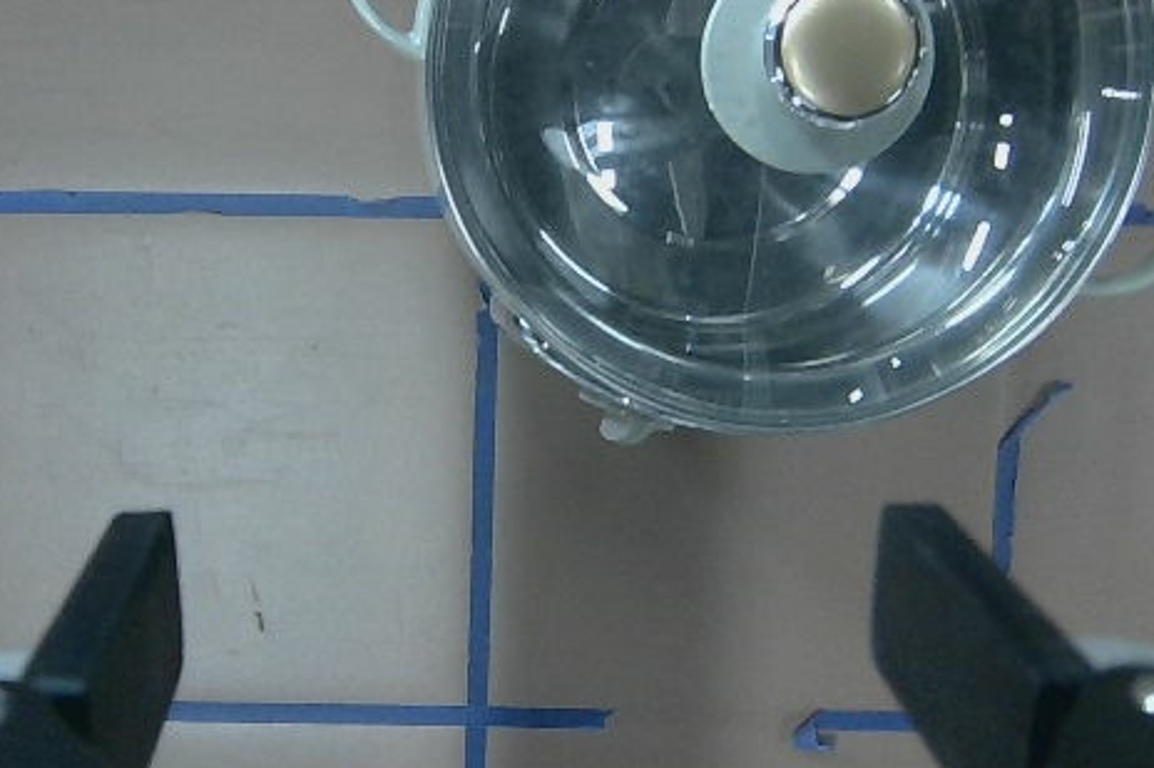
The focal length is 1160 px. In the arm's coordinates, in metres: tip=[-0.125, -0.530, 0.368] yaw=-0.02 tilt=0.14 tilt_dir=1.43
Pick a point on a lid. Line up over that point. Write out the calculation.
Lid: pixel (794, 36)
Where the gripper would land: (473, 289)
Error right in the picture ≈ 0.086 m
Error up in the picture ≈ 0.088 m
Picture right, in the arm's axes = (cos(yaw), sin(yaw)) = (cos(-0.02), sin(-0.02)) = (1.000, -0.020)
Picture up, in the arm's axes = (-sin(yaw), cos(yaw)) = (0.020, 1.000)
Move = error right × picture right + error up × picture up = 0.086 × (1.000, -0.020) + 0.088 × (0.020, 1.000) = (0.088, 0.086) m
New position = tip + move = (-0.125, -0.530) + (0.088, 0.086) = (-0.037, -0.444) m
Distance to move = √(0.088² + 0.086²) = 0.123 m
Already lined up (within 0.02 m)? 0.123 ≥ 0.02, so no
